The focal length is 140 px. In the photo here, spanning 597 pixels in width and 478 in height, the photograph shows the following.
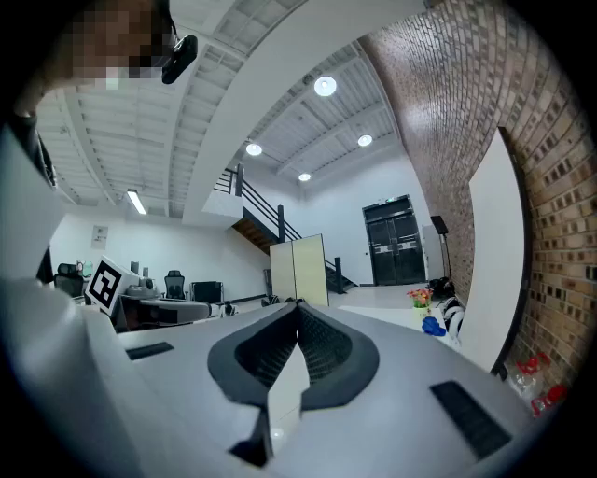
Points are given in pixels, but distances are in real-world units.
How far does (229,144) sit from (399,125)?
17.289 ft

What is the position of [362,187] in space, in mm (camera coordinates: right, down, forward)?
(2812, -2106, 5725)

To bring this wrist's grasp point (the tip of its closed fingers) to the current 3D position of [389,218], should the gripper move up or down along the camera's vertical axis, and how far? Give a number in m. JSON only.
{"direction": "up", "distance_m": 0.676}

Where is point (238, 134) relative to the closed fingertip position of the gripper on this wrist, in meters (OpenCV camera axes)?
(-0.638, -1.118, 1.136)

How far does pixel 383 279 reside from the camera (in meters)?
4.834

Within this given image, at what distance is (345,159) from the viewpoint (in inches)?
242.98

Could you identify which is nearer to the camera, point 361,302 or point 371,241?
point 361,302

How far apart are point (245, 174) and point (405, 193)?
638.5cm

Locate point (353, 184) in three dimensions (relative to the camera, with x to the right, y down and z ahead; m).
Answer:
(2.494, -2.318, 6.013)

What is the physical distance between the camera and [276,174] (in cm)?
661.8

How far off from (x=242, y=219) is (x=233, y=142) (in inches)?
123.06

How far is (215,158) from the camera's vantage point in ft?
4.925

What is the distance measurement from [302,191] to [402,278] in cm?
648.9

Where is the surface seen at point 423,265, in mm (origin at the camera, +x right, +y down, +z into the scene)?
(4409, 1089, 3917)

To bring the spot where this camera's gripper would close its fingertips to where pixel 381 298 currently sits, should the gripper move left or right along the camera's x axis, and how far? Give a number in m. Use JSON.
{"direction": "right", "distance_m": 2.378}

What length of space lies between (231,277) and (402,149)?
27.247 feet

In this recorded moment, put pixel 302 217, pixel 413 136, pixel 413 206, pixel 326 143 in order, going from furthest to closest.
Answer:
pixel 302 217 → pixel 326 143 → pixel 413 206 → pixel 413 136

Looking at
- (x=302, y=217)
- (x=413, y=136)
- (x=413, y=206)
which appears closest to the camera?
(x=413, y=136)

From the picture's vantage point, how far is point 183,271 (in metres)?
3.303

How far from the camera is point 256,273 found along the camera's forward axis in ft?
16.664

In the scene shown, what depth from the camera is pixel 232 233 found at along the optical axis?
15.619 ft

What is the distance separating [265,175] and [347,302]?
5.962m

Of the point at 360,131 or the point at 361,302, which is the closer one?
the point at 361,302

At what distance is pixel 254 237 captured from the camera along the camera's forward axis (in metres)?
4.904

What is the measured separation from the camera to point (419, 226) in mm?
4169

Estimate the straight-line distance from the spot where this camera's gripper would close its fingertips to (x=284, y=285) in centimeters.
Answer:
381.5
